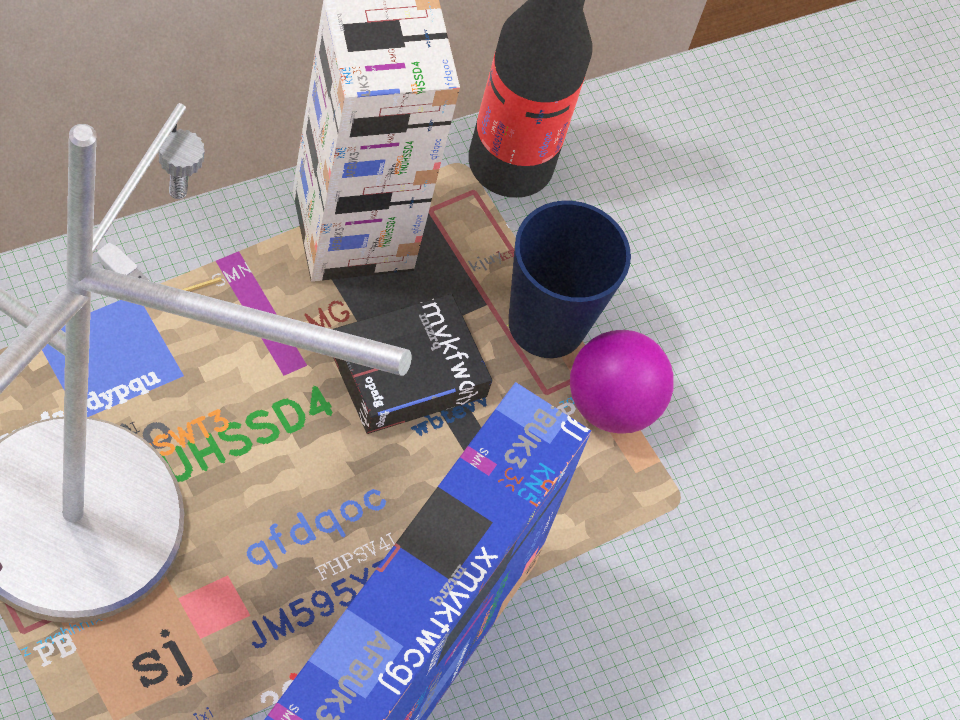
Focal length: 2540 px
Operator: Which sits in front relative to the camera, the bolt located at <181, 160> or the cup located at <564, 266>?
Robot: The bolt.
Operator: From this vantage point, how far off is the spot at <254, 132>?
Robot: ~2.37 m.
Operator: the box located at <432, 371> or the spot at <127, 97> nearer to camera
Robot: The box located at <432, 371>.
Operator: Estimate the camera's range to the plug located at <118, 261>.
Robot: ~1.65 m.
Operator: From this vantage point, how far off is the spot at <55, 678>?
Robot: ~1.51 m.
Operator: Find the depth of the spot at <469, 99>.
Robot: ~2.49 m.
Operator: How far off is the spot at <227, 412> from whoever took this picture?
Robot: ~1.61 m.
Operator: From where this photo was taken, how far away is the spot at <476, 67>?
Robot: ~2.44 m.
